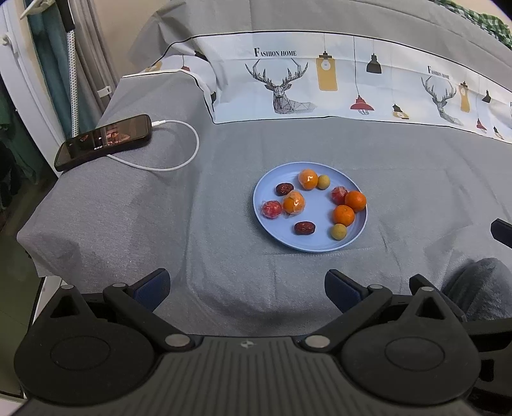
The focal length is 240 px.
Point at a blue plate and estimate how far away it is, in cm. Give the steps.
Pixel: (319, 208)
Edges: (255, 186), (364, 227)
Apparent size = sqrt((364 - 255)**2 + (227 - 186)**2) = 116 px
Actual size ~ 19.8 cm
Distance from the camera = focal length * actual size / apparent size = 240 * 19.8 / 116 = 41.0 cm
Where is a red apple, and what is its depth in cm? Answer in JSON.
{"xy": [338, 194], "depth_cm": 39.6}
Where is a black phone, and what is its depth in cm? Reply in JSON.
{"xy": [130, 133], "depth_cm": 30.1}
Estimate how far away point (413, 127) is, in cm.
55.6
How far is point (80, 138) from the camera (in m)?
0.297
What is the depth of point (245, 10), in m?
0.509
